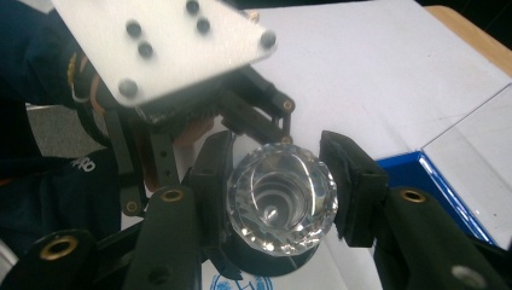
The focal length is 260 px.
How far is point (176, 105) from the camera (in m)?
0.132
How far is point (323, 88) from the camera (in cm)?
31.7
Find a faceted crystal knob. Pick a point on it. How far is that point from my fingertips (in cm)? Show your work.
Where the fingertips would meet: pixel (276, 160), depth ≈ 11.2 cm
Faceted crystal knob: pixel (266, 225), depth ≈ 7.8 cm
Forward = object depth − fingertip depth = 7.8 − 11.2 = -3.4 cm
Right of the fingertips ≈ -0.6 cm
Down from the fingertips ≈ 1.7 cm
Straight-line distance = √(forward² + right² + down²) = √((-3.4)² + (-0.6)² + 1.7²) = 3.8 cm
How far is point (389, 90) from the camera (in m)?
0.324
